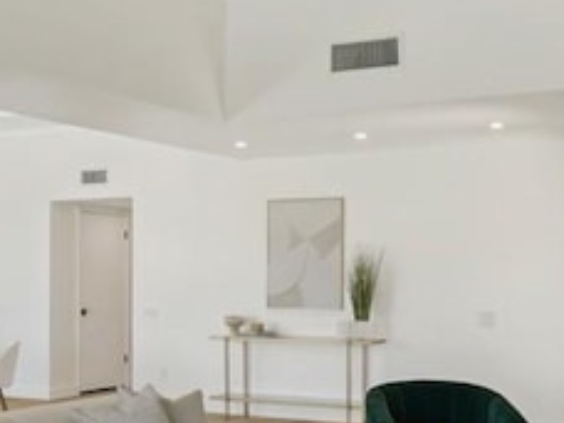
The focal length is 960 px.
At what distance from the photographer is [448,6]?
6073 mm

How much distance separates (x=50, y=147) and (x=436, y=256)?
4414 mm

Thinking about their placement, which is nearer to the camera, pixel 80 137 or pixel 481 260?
pixel 481 260

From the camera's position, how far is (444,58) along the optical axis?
6073 millimetres

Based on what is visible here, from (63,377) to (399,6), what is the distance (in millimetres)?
5791

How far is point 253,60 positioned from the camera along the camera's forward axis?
6.76 meters

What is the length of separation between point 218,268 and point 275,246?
0.67 meters

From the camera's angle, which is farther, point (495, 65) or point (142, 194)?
point (142, 194)

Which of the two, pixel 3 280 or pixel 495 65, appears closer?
pixel 495 65

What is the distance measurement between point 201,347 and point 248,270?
898 millimetres

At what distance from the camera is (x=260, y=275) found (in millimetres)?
8738

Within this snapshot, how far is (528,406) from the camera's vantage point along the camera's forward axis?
7.47 m

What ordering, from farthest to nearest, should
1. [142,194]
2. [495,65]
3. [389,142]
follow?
[142,194]
[389,142]
[495,65]

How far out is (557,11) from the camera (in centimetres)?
578

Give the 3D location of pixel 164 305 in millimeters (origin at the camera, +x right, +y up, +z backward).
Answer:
(-1137, -919, -9290)

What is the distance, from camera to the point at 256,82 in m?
6.77

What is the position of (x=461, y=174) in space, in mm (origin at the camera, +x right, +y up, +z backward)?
(1475, 299, -7871)

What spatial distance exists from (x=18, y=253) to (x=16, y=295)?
0.45 meters

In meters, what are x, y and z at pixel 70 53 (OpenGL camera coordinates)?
(-1.19, 0.89, -5.51)

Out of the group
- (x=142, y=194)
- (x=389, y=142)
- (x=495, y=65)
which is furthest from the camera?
(x=142, y=194)

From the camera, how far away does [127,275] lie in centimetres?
1099

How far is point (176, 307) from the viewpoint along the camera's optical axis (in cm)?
922

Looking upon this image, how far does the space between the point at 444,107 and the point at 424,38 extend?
46 cm
